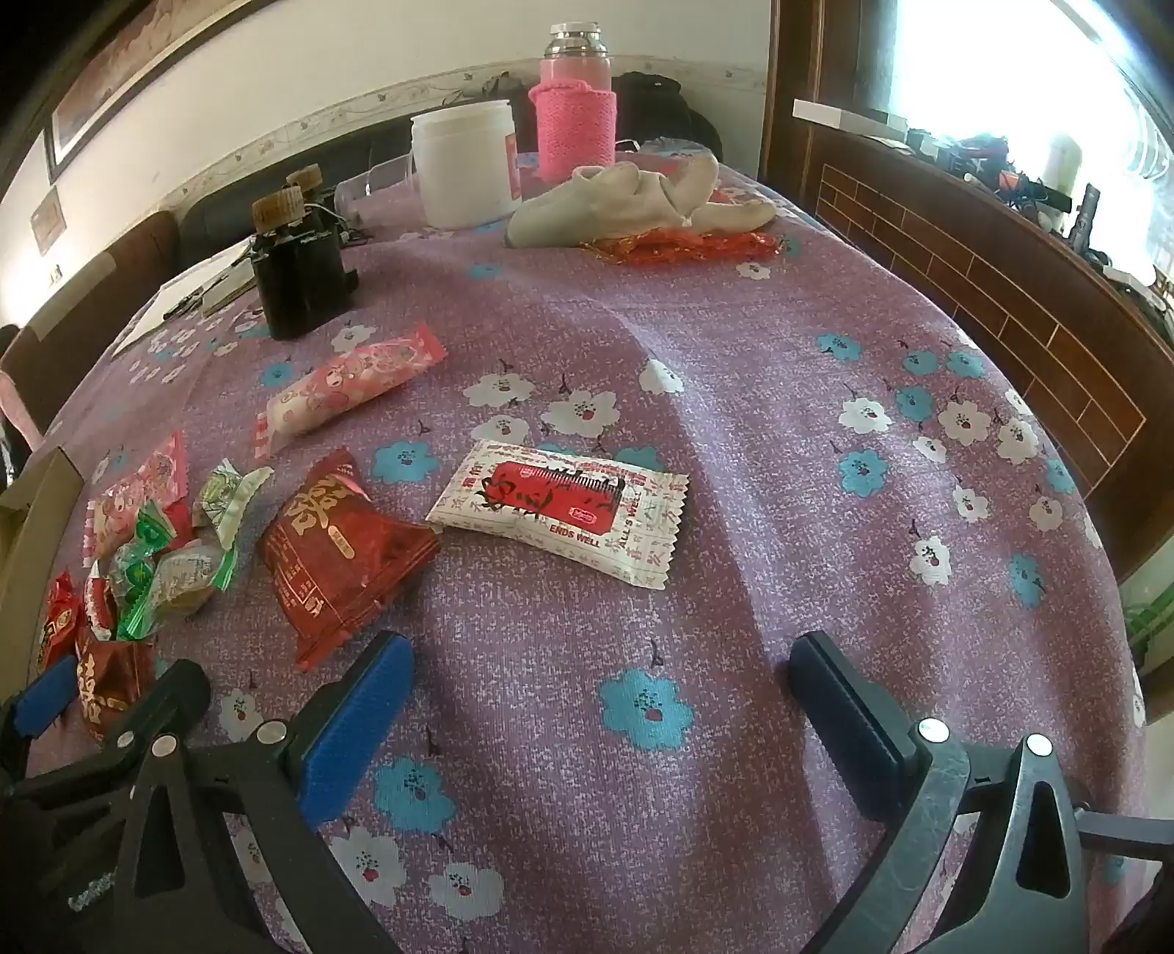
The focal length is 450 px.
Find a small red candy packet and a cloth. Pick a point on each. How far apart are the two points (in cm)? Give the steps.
Small red candy packet: at (609, 514), depth ≈ 12.6 cm
Cloth: at (601, 759), depth ≈ 9.4 cm
Difference across the image ≈ 5.7 cm
Depth difference = 12.6 - 9.4 = 3.2 cm
Total distance = √(difference across the image² + depth difference²) = √(5.7² + 3.2²) = 6.5 cm
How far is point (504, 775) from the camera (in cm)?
9.1
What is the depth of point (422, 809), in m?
0.085
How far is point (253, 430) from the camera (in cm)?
16.7
